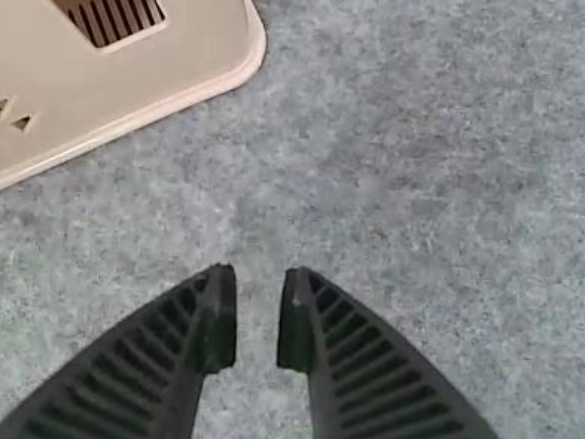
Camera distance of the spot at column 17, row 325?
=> approx. 9.3in
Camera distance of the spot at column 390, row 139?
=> approx. 9.2in
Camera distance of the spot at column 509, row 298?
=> approx. 8.7in
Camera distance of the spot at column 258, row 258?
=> approx. 9.1in
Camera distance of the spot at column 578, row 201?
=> approx. 8.8in
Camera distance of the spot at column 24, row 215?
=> approx. 9.6in
